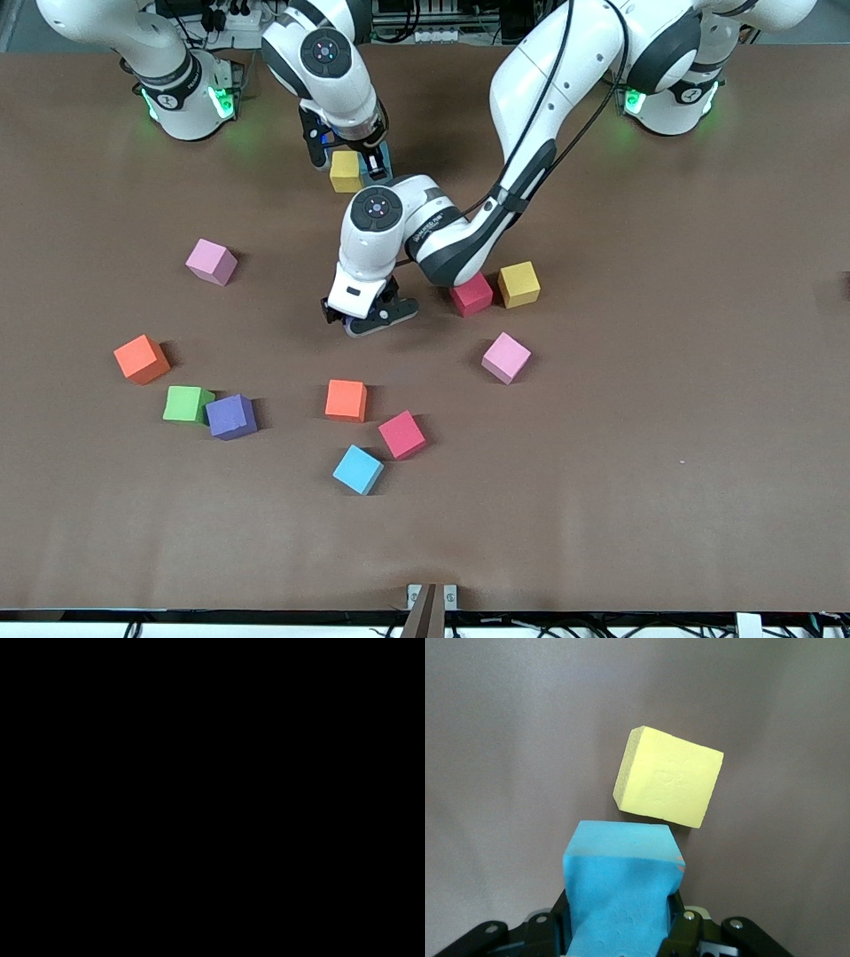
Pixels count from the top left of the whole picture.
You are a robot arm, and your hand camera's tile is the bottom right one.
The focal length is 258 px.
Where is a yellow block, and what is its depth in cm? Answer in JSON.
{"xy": [668, 777], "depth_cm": 17.8}
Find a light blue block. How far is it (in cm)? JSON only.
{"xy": [622, 864], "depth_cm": 12.3}
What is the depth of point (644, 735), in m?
0.17
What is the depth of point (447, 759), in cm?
20.6
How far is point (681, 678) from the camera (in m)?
0.22
